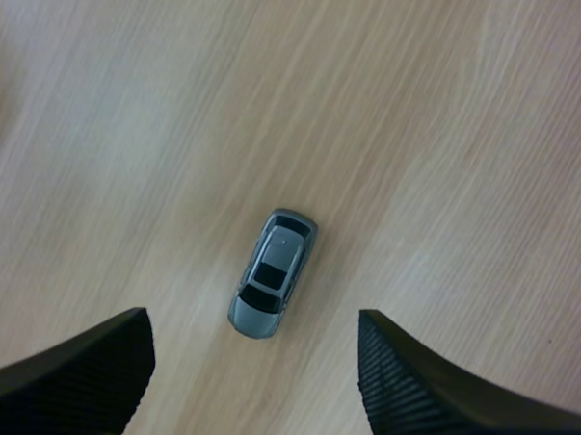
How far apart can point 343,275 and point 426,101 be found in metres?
0.10

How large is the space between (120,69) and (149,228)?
0.08 m

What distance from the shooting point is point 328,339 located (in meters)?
0.21

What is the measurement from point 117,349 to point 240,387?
0.13 m

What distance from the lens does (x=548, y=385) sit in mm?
209

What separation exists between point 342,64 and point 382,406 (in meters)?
0.16

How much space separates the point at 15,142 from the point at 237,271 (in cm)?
13.4

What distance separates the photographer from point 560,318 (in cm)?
20.5

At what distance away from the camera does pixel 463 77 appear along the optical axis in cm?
19.2

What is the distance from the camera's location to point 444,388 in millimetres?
67

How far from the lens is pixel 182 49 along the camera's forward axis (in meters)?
0.19

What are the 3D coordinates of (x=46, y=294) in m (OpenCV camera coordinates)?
(-0.133, 0.042, 0.203)

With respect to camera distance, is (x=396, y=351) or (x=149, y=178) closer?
(x=396, y=351)

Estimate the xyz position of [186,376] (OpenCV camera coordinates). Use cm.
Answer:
(-5.8, 8.9, 20.8)

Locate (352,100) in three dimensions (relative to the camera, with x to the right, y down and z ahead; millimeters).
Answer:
(32, -61, 194)

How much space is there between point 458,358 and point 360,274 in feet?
0.24

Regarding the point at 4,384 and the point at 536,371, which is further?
the point at 536,371

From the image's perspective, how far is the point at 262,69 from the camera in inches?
7.57

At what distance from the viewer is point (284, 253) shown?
18.3 cm

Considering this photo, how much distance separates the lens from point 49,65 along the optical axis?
0.631 ft

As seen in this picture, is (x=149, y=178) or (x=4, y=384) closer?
(x=4, y=384)

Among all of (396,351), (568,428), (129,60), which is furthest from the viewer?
(129,60)

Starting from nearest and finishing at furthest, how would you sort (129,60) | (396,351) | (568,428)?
1. (568,428)
2. (396,351)
3. (129,60)
